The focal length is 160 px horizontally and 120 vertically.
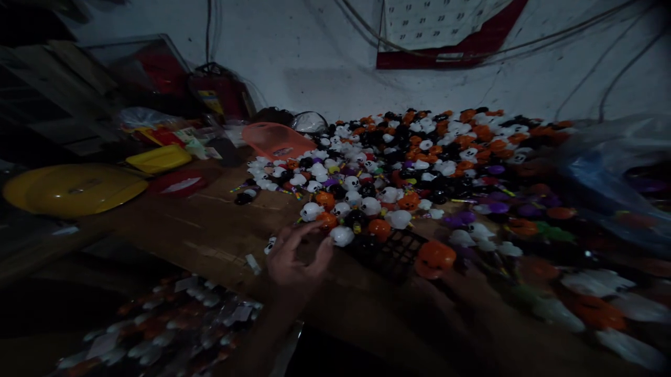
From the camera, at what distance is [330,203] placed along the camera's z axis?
1.002ft

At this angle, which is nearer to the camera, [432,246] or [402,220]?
[432,246]

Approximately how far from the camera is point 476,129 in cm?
50.6

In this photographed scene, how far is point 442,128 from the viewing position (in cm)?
54.6

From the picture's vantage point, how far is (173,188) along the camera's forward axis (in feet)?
1.665

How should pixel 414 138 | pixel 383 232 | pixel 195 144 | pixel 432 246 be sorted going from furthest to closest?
pixel 195 144 → pixel 414 138 → pixel 383 232 → pixel 432 246

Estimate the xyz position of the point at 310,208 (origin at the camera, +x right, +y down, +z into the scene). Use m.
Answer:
(-0.049, 0.048, 0.283)

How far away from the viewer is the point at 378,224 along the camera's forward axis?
24.8 cm

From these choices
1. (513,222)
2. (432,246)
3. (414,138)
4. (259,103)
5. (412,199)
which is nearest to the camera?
(432,246)

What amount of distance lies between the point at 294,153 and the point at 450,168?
1.935 feet

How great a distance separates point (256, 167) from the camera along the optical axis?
0.550m

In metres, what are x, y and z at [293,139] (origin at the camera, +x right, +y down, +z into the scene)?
(-0.201, -0.284, 0.732)

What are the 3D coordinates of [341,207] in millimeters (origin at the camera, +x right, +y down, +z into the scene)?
(4, 46, 285)

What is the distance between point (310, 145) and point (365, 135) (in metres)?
0.244

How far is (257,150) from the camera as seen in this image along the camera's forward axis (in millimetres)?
619

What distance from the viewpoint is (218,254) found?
334 mm

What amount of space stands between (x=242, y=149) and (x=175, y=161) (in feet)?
0.769

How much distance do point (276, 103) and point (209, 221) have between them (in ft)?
2.894

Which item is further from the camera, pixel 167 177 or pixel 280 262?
pixel 167 177

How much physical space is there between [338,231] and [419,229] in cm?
21.7

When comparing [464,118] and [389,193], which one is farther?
[464,118]

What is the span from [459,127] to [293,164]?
53.8 cm

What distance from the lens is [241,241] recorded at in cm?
35.9
